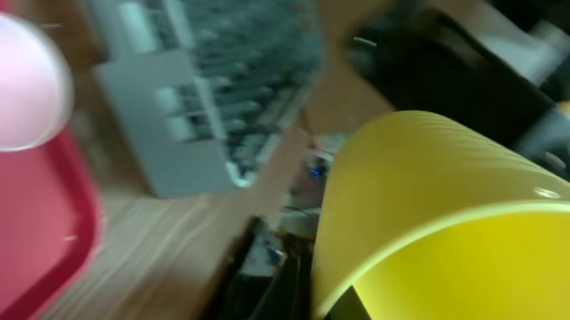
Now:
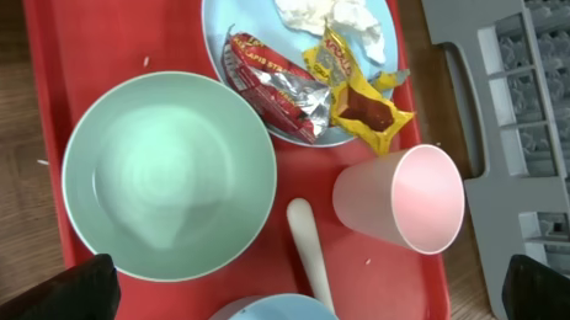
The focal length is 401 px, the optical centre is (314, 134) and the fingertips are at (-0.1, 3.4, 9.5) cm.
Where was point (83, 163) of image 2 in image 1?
out of view
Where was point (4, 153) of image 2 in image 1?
out of view
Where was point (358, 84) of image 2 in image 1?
out of view
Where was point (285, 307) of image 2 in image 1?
out of view
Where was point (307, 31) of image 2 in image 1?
out of view
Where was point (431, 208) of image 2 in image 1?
[9, 93]
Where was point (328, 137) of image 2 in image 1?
out of view
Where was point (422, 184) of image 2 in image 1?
out of view
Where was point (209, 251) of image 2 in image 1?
out of view
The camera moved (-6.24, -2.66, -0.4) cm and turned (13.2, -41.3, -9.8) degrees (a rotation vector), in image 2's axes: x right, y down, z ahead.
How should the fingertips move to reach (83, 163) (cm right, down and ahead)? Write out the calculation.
Match in image 1: out of view, so can't triangulate
Estimated depth ≈ 22.3 cm
Right of the camera ≈ -13.0 cm
Down from the camera ≈ 1.6 cm
Offset = (right, down, depth) - fingertips = (-13.0, 1.6, 22.3) - (-0.1, 3.4, 9.5) = (-12.9, -1.8, 12.8) cm
Between the fingers? no
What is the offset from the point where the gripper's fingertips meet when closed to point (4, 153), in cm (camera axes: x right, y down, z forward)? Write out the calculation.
Match in image 1: out of view, so can't triangulate
Estimated depth ≈ 22.3 cm
Right of the camera ≈ -17.5 cm
Down from the camera ≈ 1.1 cm
Offset = (right, down, depth) - fingertips = (-17.5, 1.1, 22.3) - (-0.1, 3.4, 9.5) = (-17.4, -2.3, 12.8) cm
Between the fingers? no
